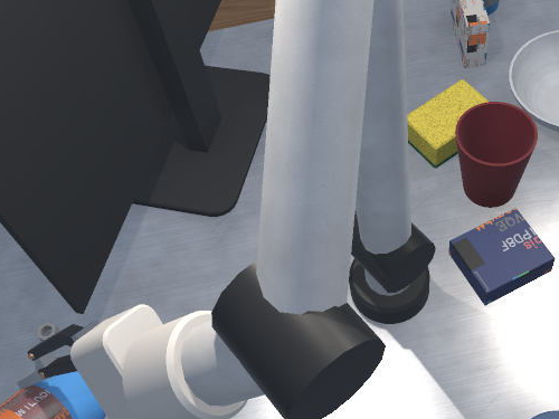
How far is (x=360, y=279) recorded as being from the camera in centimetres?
83.2

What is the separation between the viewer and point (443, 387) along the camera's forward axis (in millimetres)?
794

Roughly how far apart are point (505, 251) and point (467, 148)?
0.423 ft

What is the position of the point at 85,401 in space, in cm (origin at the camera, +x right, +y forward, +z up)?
(-14.1, 59.8, -14.0)

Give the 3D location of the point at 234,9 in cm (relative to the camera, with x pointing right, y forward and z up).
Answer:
(-11.2, 198.6, 49.8)

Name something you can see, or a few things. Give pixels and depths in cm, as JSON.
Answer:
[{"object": "box", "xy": [501, 256], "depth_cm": 82.7}]

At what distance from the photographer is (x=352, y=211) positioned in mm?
410

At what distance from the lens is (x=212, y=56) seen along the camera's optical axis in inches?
42.53

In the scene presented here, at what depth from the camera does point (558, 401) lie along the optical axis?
0.769m

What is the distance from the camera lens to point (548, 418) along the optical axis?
626 mm

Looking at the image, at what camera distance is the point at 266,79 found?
1.031 m

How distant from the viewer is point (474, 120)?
86.0cm
